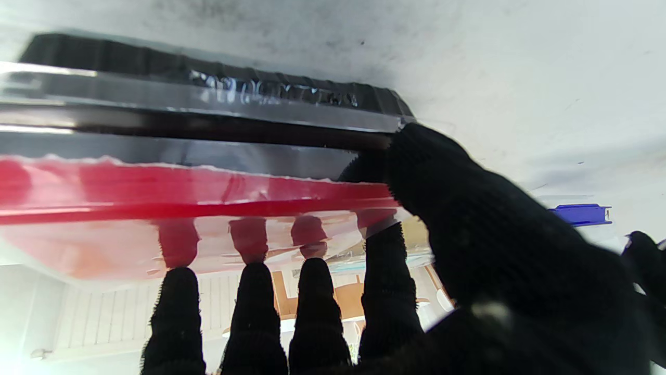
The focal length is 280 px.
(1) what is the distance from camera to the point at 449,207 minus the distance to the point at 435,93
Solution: -2.8 in
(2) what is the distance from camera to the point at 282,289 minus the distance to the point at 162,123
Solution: 14.9 in
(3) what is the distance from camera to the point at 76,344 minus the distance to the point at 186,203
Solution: 9.8 in
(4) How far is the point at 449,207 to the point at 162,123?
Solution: 3.1 in
